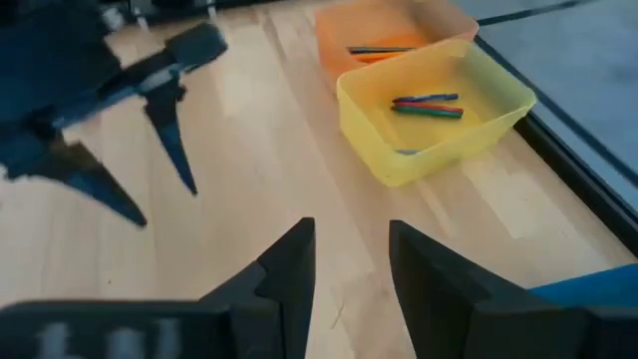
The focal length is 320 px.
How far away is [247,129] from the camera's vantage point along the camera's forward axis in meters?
0.386

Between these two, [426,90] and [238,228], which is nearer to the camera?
[238,228]

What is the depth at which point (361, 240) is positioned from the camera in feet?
1.016

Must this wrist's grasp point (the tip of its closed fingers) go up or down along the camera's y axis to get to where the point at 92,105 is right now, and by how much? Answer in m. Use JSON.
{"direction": "up", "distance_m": 0.062}

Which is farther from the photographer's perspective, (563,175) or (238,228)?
(563,175)

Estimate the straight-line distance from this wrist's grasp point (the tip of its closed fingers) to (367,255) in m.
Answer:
0.203

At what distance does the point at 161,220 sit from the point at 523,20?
2430 millimetres

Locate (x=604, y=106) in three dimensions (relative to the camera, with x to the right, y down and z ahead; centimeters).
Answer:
(139.5, -35.1, 155.2)

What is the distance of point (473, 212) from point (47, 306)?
353mm

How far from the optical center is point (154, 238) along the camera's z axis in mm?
302

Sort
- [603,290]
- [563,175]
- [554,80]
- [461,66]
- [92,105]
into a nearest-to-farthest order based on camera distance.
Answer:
[92,105] < [603,290] < [563,175] < [461,66] < [554,80]

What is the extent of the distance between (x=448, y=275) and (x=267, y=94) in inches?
15.34

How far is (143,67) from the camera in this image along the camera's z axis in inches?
8.00

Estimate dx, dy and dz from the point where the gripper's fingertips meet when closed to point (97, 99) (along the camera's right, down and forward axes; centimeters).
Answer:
(-14.4, -6.6, 8.3)

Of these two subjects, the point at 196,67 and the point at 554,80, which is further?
the point at 554,80

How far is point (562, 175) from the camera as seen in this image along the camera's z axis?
1.173 ft

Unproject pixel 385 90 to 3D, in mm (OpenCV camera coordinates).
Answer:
(82, -107, 393)

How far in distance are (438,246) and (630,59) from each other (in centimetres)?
252.1

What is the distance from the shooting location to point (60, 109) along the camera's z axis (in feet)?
0.579

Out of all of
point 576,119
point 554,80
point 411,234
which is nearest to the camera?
point 411,234

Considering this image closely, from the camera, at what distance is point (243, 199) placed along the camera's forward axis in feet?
1.085

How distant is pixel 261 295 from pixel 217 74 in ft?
1.435

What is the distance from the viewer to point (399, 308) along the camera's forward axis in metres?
0.275

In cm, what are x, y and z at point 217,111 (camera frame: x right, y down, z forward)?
(-12.5, -8.4, 40.1)

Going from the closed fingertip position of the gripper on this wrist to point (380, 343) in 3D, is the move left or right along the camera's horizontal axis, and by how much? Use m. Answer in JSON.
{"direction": "right", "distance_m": 0.040}

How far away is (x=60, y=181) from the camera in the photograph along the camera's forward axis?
0.628 feet

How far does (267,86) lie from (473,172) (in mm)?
277
